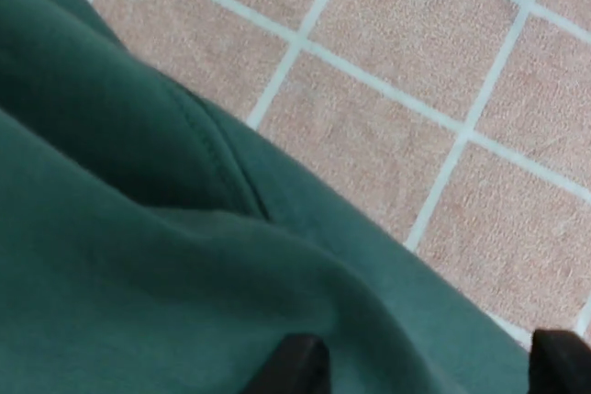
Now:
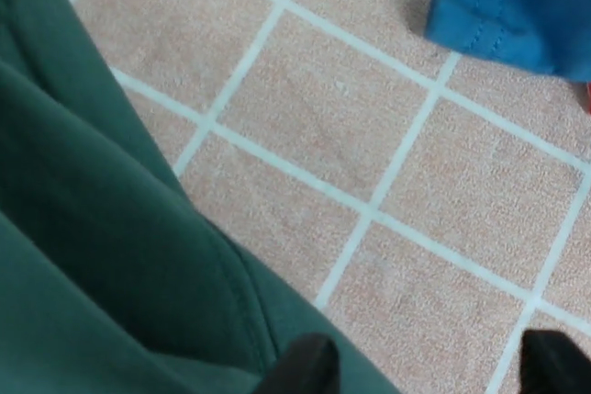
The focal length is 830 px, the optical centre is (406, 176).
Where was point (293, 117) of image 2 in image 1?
out of view
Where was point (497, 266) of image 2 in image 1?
[430, 99]
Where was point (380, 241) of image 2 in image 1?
[309, 70]
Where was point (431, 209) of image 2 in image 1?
[362, 40]
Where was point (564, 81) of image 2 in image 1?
out of view
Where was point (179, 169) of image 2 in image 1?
out of view
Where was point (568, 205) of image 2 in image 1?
[502, 38]
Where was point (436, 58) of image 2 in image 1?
out of view
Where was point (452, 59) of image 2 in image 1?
out of view
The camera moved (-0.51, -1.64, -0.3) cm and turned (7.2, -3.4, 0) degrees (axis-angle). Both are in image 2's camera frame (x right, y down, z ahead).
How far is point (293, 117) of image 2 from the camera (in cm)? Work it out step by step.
Same point in image 1: out of view, so can't triangulate
Depth ≈ 21.6 cm
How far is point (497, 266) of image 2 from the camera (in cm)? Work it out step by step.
Same point in image 1: (430, 99)
Lens distortion: small
Corrected for the turn = (430, 99) rotated by (-7.2, 3.4, 0) degrees = (479, 203)
Parallax in y = 203 − 266 = -63 px
Pixels from centre = 203 − 176 = 27 px
Depth = (focal length × move down − pixels from centre × move ahead) / parallax = (830 × (-1.64) − 27 × (-0.3)) / (-63) = (-1361.2 − (-8.1)) / (-63) = -1353.1 / (-63) = 21.5 cm
